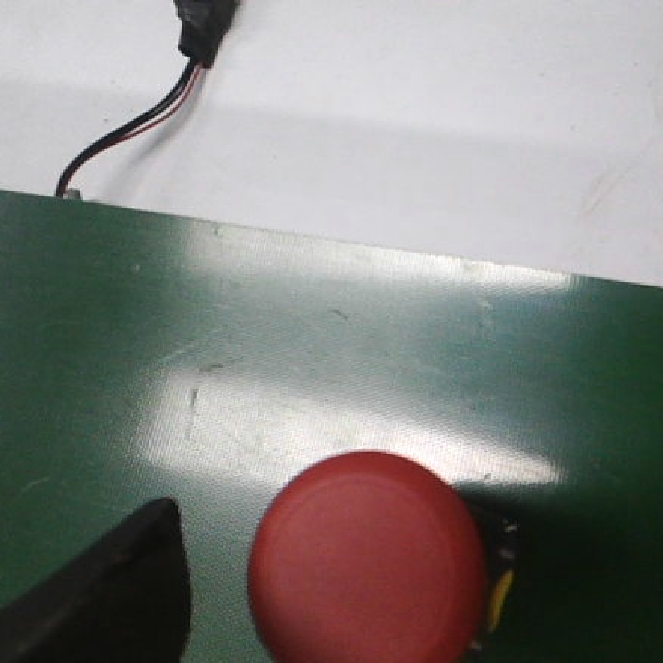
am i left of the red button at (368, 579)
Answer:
no
